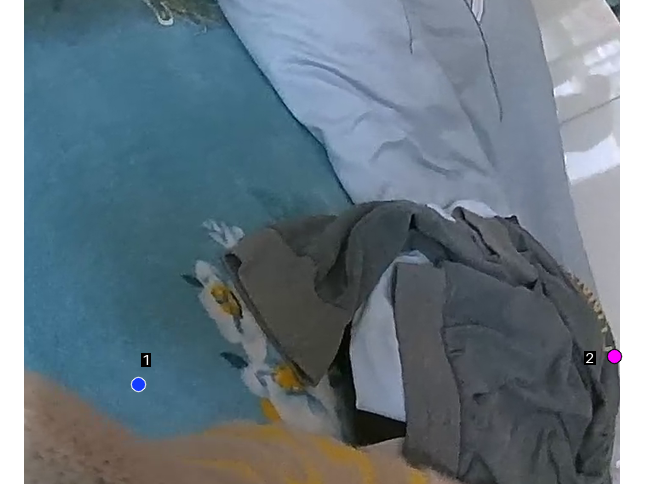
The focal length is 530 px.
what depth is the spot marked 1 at 24.0 cm.
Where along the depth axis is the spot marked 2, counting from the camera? 50.3 cm.
